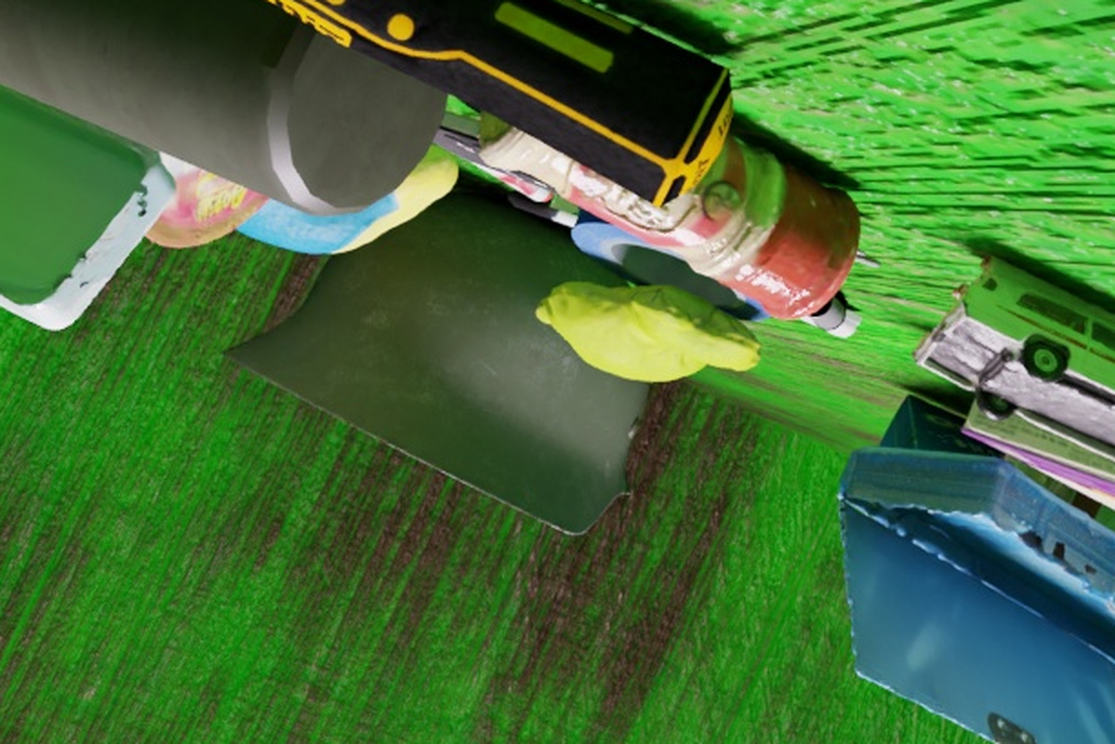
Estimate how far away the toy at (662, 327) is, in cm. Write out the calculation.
Edge pixels: (544, 324), (751, 332)
Real span across the view ~ 9.0 cm
Span in the image = sqrt((751 - 544)**2 + (332 - 324)**2) = 207 px
Focal length ~ 1670 px
Depth = focal length * real span / span in the image = 1670 * 9.0 / 207 = 72.6 cm
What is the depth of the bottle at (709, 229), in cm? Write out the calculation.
Edge pixels: (476, 121), (854, 314)
Real span across the view ~ 11.6 cm
Span in the image = sqrt((854 - 476)**2 + (314 - 121)**2) = 424 px
Depth = focal length * real span / span in the image = 1670 * 11.6 / 424 = 45.7 cm
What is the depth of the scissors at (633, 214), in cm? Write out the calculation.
Edge pixels: (438, 142), (786, 187)
Real span across the view ~ 11.4 cm
Span in the image = sqrt((786 - 438)**2 + (187 - 142)**2) = 351 px
Depth = focal length * real span / span in the image = 1670 * 11.4 / 351 = 54.2 cm
